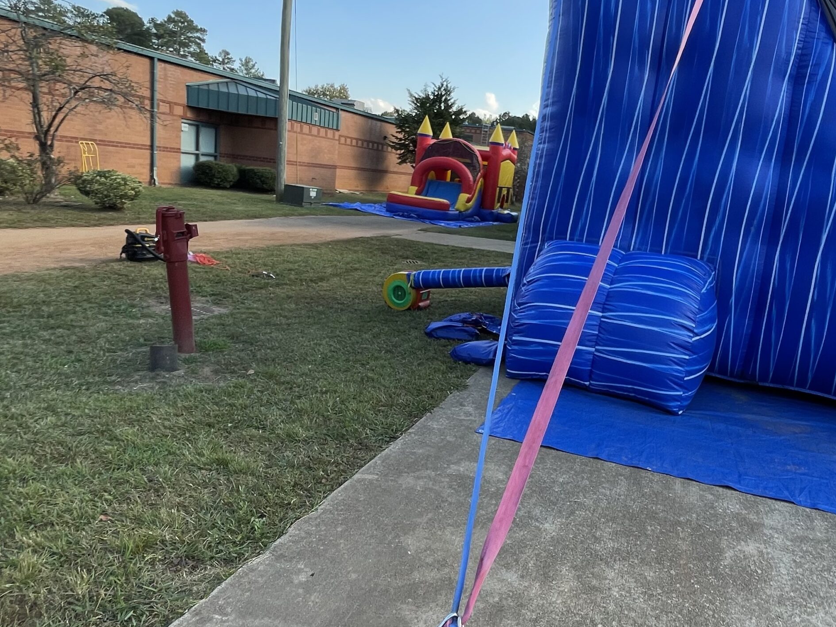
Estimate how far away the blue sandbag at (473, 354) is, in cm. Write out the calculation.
Edges: (449, 352), (496, 352)
True span ~ 34.9 cm
Span in pixels = 496 - 449 = 47 px
Focal length ~ 700 px
Depth = focal length * true span / span in pixels = 700 * 34.9 / 47 = 519.8 cm
